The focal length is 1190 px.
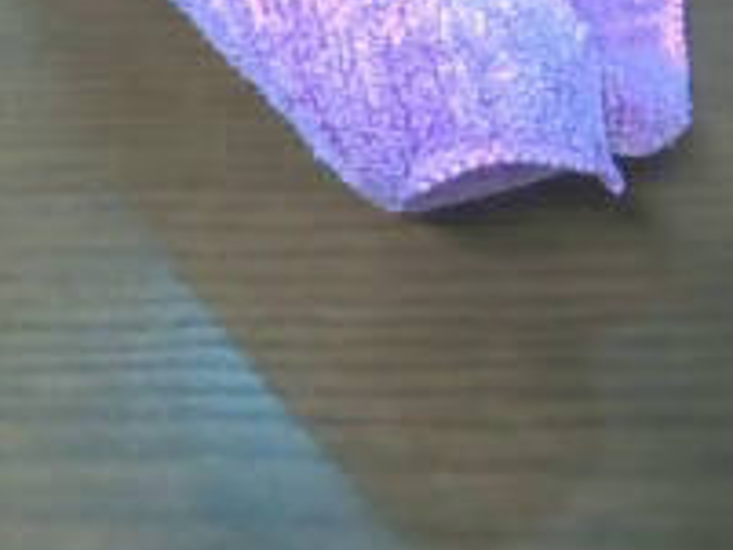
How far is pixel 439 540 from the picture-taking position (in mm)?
196

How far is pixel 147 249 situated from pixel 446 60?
7.4cm

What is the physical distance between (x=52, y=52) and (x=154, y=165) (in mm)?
39

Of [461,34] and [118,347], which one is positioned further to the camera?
[118,347]

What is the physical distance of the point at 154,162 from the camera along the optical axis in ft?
0.783

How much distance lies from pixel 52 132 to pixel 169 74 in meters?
0.028

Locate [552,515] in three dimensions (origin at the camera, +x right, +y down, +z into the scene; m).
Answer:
(0.031, 0.041, 0.199)

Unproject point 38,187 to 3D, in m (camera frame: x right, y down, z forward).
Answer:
(-0.065, -0.017, 0.234)

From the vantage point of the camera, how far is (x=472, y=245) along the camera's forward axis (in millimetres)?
230

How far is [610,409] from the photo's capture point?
0.692 feet

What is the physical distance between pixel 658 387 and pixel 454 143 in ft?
0.211

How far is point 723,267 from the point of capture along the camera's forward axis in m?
0.229

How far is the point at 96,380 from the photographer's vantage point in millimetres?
210

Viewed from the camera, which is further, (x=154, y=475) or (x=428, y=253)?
(x=428, y=253)

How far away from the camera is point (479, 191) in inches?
7.48

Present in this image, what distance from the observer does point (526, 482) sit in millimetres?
202

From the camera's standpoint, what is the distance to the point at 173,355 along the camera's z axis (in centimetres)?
21.4

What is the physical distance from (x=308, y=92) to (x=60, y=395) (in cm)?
7.0

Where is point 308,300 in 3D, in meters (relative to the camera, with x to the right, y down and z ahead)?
(-0.011, 0.005, 0.221)

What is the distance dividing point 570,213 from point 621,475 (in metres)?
0.056

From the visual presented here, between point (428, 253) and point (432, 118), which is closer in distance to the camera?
point (432, 118)
